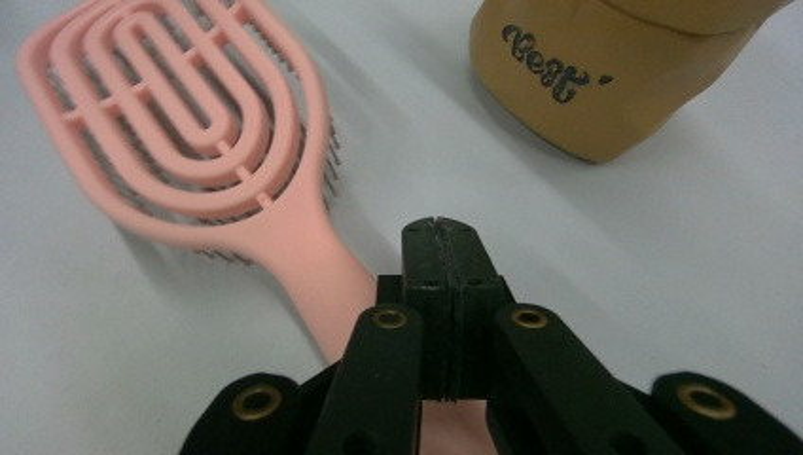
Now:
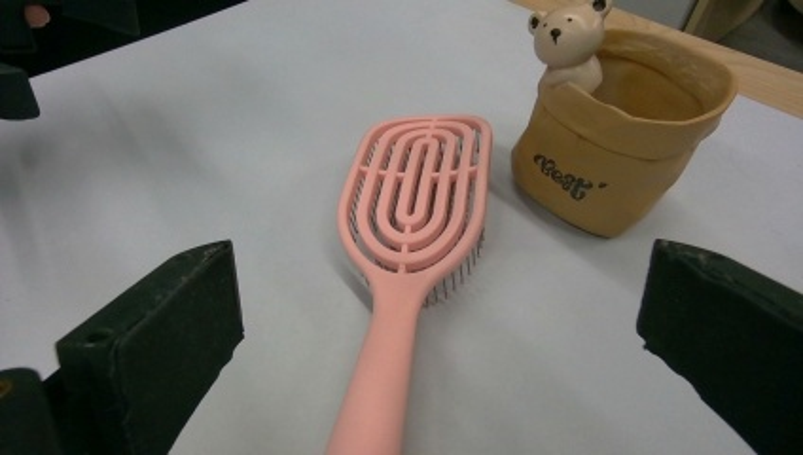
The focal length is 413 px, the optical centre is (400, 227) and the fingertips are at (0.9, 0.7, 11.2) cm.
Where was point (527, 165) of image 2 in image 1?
[491, 44]
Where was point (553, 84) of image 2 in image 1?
out of view
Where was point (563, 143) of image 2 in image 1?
[554, 3]
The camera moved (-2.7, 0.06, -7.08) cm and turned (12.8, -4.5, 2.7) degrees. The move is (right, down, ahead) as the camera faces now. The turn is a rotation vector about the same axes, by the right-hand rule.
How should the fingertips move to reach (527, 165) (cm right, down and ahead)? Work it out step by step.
In image 1: (491, 44)
Lens distortion: small
With the camera's turn undone = (491, 44) rotated by (-12.8, 4.5, -2.7) degrees = (512, 139)
Parallax in y = 139 - 165 = -26 px
Pixels from centre = 139 - 227 = -88 px
Depth = (focal length * move down - pixels from centre * move ahead) / parallax = (413 * 0.06 - (-88) * (-7.08)) / (-26) = (24.78 - 623.04) / (-26) = -598.26 / (-26) = 23.0 cm
Right of the camera = (x - centre x) * depth / focal length = (527 - 400) * 23.0 / 413 = 7.1 cm
Down from the camera = (y - centre y) * depth / focal length = (165 - 227) * 23.0 / 413 = -3.5 cm
Offset = (right, down, depth) - fingertips = (7.1, -3.5, 23.0) - (0.9, 0.7, 11.2) = (6.2, -4.2, 11.8) cm
If I closed now, would that point be between the fingertips? no
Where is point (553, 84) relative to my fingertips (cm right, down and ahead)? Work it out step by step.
In image 1: out of view, so can't triangulate
Estimated depth ~ 18.2 cm
Right of the camera = (x - centre x) * depth / focal length = (553 - 400) * 18.2 / 413 = 6.7 cm
Down from the camera = (y - centre y) * depth / focal length = (84 - 227) * 18.2 / 413 = -6.3 cm
Offset = (right, down, depth) - fingertips = (6.7, -6.3, 18.2) - (0.9, 0.7, 11.2) = (5.8, -7.0, 7.0) cm
If I closed now, would that point be between the fingertips? no
